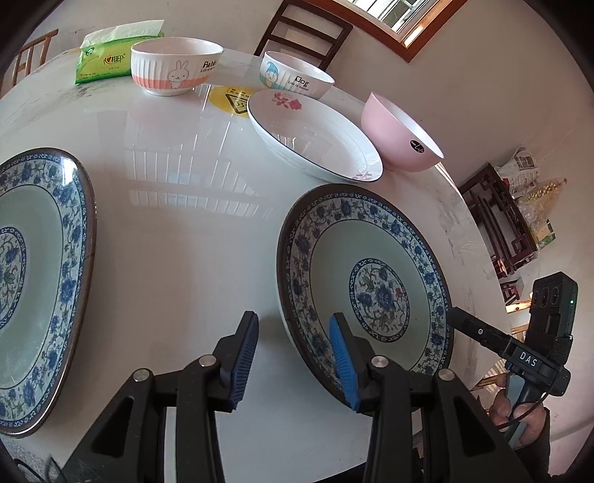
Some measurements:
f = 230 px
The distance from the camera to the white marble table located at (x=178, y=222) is 13.3 cm.
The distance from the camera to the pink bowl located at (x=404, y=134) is 23.3 cm.
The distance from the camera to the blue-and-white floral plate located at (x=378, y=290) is 17.7 cm.
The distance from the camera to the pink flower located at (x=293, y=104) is 25.3 cm.
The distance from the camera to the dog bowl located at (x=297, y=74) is 22.3 cm.
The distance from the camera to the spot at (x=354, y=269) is 17.5 cm.
